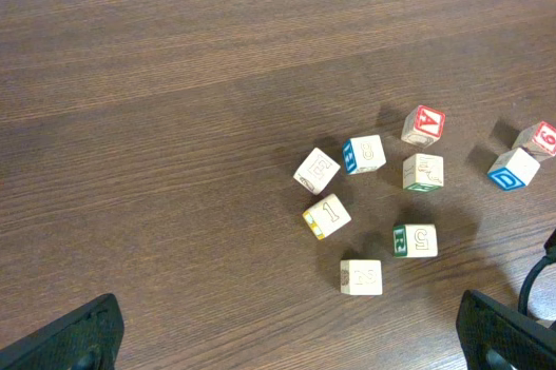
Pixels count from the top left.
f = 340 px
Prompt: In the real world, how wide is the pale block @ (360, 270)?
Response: 1.4 inches

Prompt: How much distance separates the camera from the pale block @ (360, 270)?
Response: 12.1 inches

